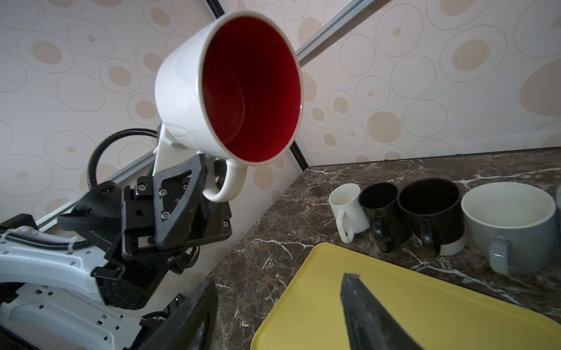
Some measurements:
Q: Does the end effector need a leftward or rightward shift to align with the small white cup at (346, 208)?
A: Looks like right.
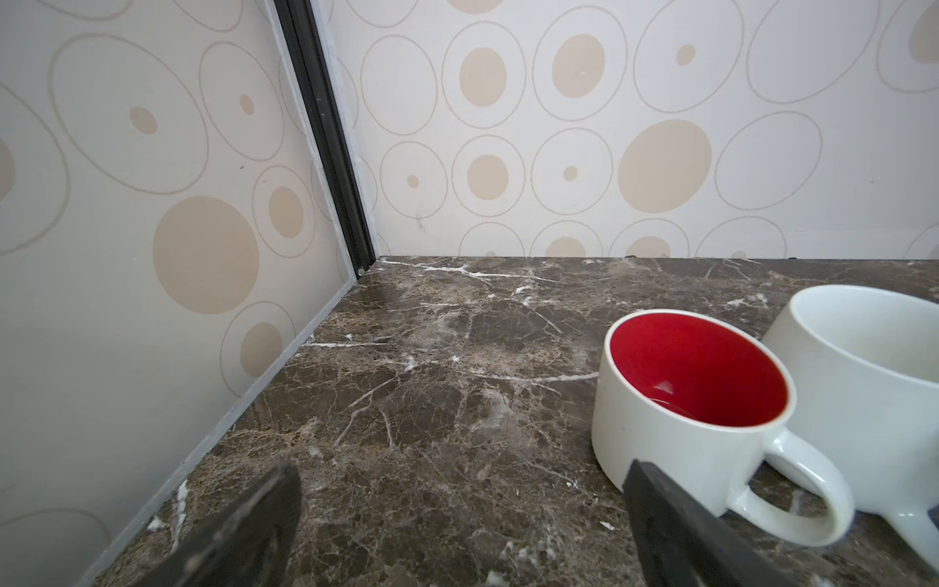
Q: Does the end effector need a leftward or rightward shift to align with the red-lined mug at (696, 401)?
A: Looks like right.
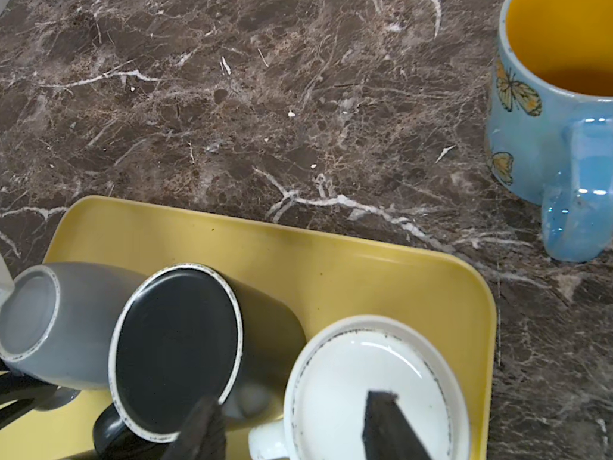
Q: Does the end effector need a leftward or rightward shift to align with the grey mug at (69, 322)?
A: Looks like left.
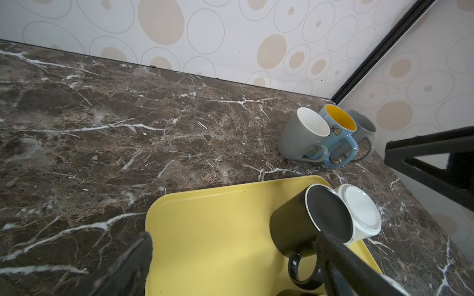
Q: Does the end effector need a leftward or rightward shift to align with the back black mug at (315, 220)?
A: Looks like right.
